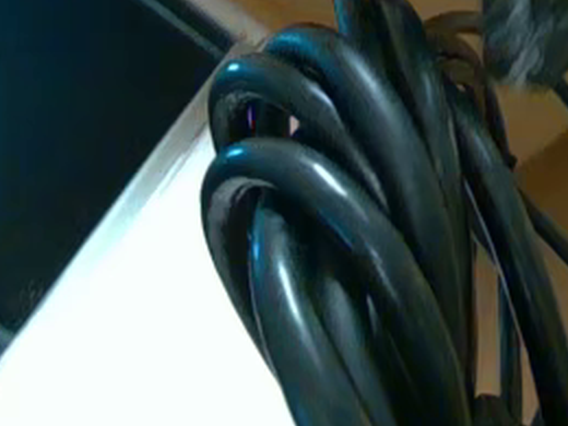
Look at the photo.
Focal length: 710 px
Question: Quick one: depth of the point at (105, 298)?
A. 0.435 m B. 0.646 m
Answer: B

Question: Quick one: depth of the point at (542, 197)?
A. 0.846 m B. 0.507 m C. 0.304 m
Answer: A

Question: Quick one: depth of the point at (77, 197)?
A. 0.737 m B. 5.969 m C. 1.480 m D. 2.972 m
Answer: A

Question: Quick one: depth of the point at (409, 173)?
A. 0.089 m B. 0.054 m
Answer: A

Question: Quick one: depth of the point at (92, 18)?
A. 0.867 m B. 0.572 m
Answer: A

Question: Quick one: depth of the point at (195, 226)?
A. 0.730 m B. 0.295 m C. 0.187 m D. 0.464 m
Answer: A

